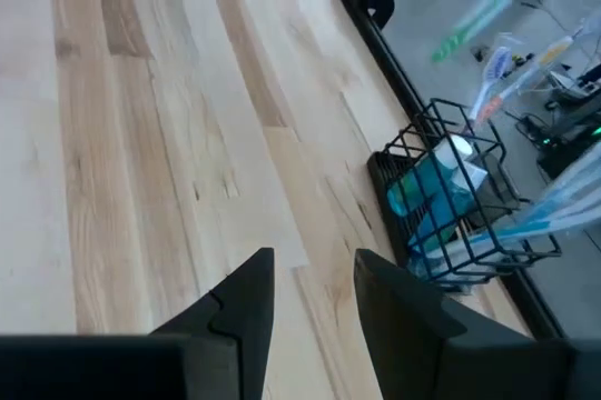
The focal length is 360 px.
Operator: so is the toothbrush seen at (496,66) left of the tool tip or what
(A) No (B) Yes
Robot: A
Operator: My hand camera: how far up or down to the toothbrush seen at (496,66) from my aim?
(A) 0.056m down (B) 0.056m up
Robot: B
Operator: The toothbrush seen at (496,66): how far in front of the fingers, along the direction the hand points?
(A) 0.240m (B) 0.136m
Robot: A
